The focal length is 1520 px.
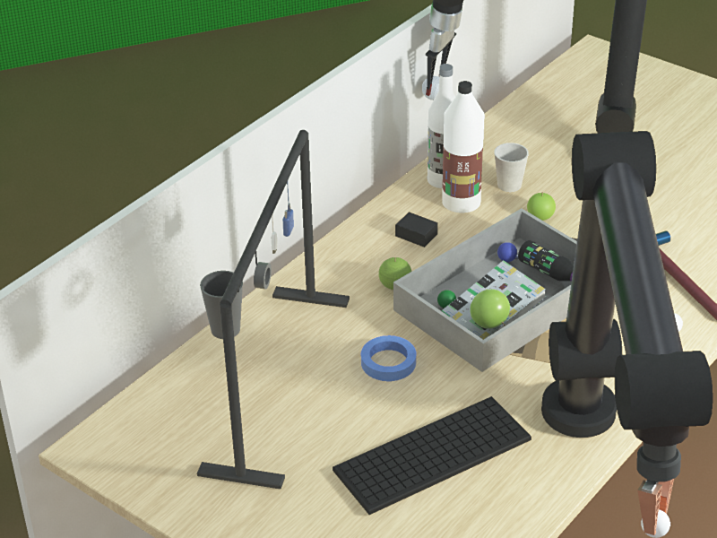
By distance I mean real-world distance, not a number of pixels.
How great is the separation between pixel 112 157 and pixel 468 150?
5.579ft

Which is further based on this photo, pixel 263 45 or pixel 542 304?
pixel 263 45

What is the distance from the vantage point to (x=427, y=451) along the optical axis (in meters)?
2.822

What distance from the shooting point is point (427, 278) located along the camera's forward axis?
3.185 metres

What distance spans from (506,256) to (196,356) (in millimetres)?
703

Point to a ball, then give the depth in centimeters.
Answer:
[507,252], 325.6 centimeters

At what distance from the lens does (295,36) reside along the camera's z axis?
5272 mm

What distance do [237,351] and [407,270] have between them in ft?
1.311

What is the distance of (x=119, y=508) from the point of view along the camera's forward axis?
2.755 meters

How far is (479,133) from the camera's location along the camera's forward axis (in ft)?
10.895

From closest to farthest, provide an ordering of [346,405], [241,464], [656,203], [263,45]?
[241,464], [346,405], [656,203], [263,45]

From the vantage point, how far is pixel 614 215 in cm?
237.2

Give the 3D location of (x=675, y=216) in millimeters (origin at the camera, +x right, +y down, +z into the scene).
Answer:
(712, -118, 3412)

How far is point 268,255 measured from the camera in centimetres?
332.7

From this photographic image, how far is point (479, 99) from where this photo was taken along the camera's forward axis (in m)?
3.833

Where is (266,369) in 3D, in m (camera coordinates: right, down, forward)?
(-0.183, 0.201, 3.031)

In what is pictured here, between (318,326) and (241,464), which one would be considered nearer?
(241,464)

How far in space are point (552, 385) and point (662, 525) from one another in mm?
662
